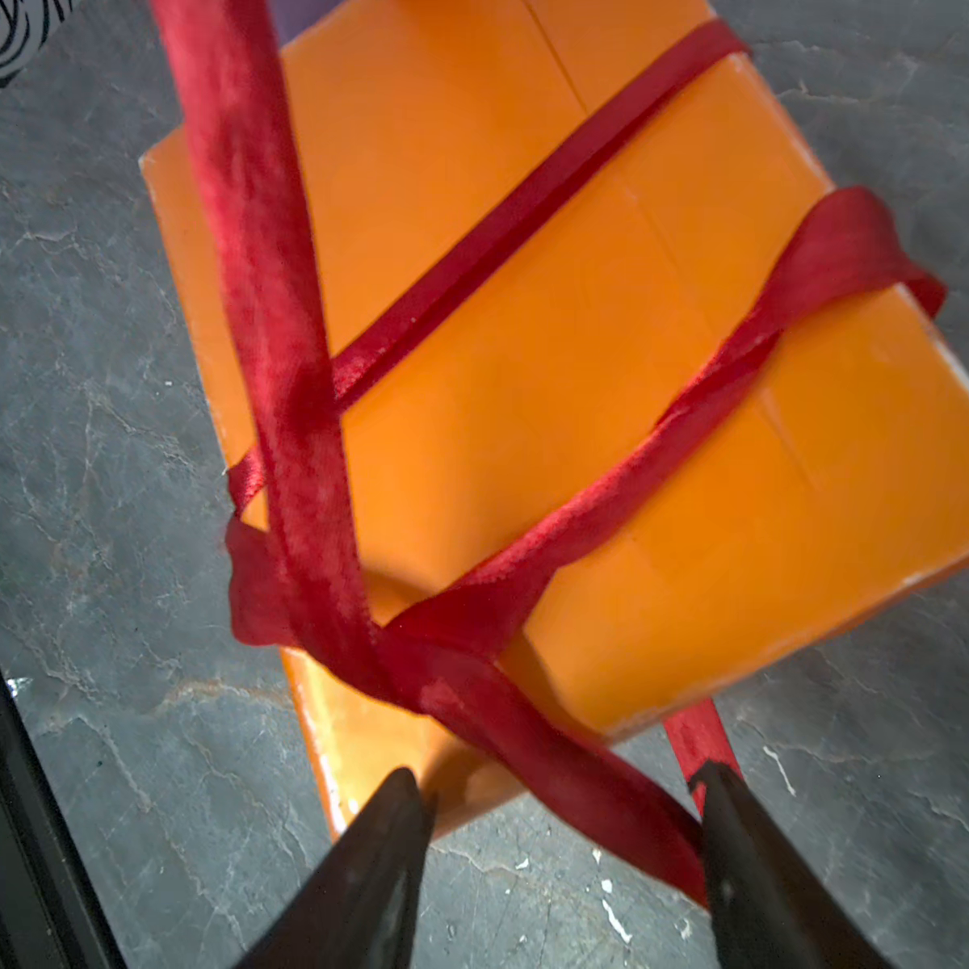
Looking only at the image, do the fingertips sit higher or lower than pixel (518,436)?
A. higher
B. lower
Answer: B
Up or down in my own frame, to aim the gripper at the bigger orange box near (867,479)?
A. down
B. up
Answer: B
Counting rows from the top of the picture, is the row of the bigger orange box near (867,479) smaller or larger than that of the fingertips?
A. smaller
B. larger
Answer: A
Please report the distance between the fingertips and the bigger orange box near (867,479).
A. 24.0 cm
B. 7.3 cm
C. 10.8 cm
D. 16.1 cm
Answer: B
